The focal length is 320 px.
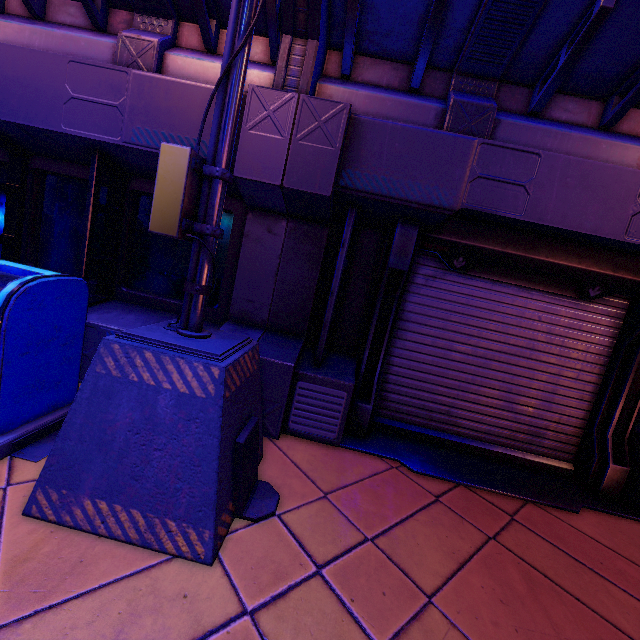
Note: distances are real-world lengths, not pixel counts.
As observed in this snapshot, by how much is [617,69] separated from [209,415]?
13.8ft

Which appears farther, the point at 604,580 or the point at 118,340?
the point at 604,580

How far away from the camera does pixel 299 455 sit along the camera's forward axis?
285cm

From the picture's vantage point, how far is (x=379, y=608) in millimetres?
1647

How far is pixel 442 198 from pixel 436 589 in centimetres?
279

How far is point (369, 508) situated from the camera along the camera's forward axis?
2369 mm

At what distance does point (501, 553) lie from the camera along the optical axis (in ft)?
7.27

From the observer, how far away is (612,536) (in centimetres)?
269

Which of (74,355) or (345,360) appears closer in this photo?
(74,355)

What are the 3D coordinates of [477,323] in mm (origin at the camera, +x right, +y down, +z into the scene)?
(1699, 38, 3451)

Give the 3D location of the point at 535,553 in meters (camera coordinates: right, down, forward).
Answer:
(1.54, 1.67, 2.29)

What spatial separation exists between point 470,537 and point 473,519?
24cm

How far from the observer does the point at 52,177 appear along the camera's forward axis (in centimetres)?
374

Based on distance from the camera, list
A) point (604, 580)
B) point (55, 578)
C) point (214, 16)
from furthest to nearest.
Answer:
point (214, 16)
point (604, 580)
point (55, 578)

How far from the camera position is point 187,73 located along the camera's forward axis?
3.08 m

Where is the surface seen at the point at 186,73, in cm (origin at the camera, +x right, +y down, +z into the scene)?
(-128, -237, 308)

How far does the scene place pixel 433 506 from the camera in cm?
256

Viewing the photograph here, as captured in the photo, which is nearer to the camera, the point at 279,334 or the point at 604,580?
the point at 604,580

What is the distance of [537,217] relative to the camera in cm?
274

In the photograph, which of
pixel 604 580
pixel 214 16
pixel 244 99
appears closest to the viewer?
pixel 604 580

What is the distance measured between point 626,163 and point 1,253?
6463 millimetres

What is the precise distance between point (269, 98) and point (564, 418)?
4339 mm

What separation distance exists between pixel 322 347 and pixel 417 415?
1429mm
